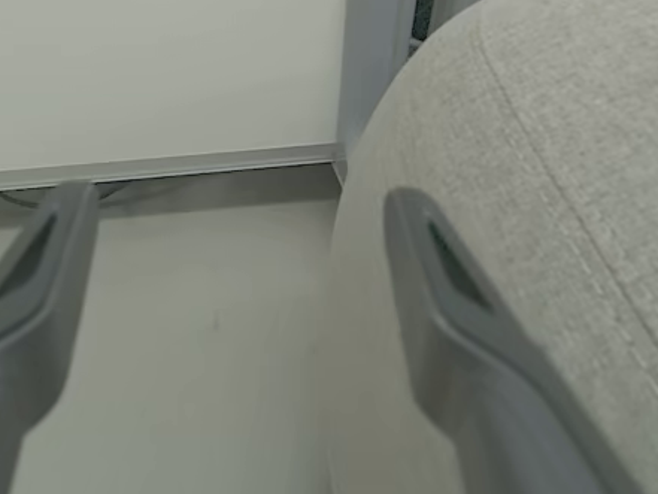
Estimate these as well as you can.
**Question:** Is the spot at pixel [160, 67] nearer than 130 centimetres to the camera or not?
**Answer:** yes

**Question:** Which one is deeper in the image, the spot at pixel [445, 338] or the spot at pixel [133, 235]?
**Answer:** the spot at pixel [133, 235]

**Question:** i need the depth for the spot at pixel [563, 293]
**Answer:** roughly 17.9 centimetres

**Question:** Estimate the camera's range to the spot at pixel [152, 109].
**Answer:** roughly 55.6 centimetres

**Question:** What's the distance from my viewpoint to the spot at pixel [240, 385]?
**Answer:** roughly 53.9 centimetres

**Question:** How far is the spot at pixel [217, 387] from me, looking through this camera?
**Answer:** roughly 53.5 centimetres

